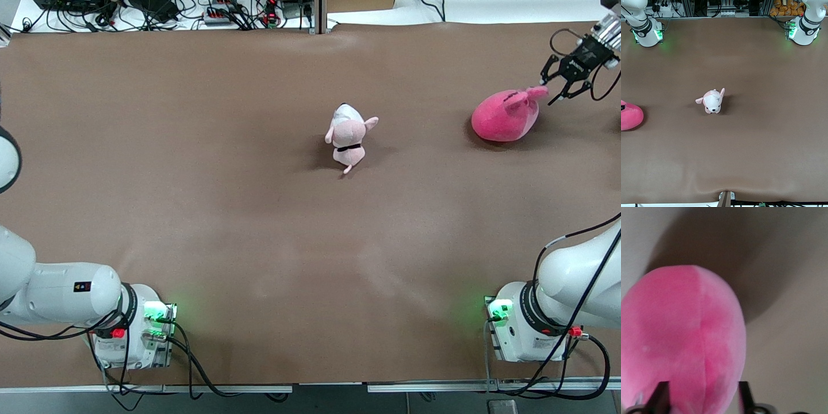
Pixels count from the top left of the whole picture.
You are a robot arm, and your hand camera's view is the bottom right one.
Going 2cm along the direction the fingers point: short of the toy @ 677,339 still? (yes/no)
No.

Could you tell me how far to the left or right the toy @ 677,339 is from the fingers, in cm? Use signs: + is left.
+2

